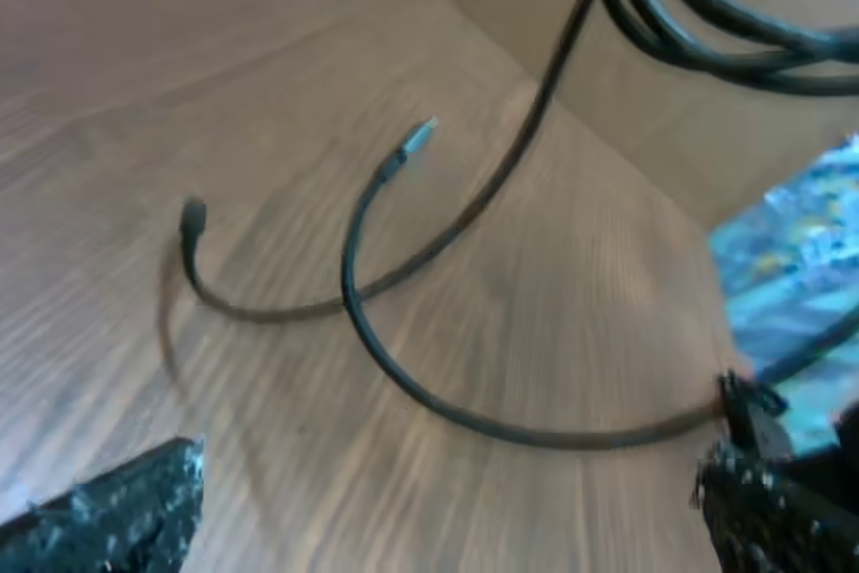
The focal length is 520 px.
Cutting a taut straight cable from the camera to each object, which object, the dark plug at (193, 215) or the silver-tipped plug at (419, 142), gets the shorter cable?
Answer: the dark plug
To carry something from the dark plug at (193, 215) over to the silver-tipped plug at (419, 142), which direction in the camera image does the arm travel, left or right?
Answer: right
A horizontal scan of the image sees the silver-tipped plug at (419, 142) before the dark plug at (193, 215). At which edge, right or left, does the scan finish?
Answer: left
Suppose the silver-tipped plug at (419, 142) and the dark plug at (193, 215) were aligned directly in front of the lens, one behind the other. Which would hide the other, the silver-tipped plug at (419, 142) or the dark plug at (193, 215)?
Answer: the dark plug
